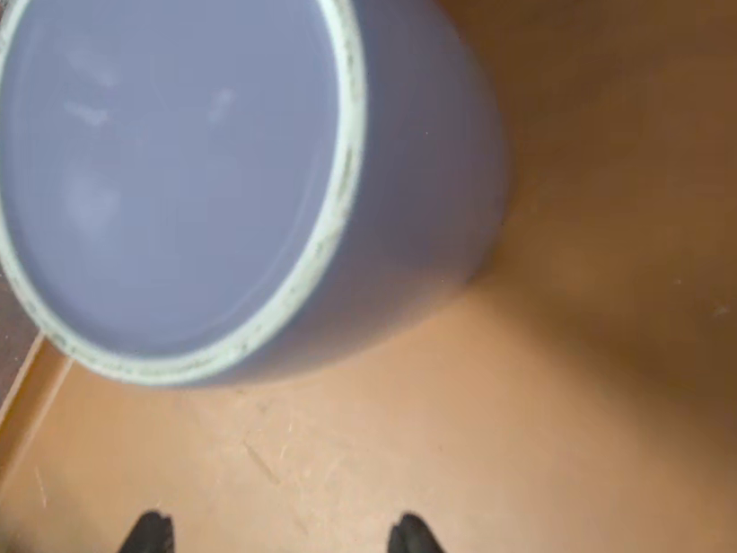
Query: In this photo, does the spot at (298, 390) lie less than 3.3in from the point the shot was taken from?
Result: No
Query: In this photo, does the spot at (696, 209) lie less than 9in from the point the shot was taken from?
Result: Yes
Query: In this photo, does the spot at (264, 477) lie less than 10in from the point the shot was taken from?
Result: Yes
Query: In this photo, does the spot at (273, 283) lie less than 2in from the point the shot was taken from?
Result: No
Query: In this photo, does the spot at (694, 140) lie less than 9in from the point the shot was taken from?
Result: Yes
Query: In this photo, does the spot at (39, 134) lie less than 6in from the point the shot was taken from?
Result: Yes
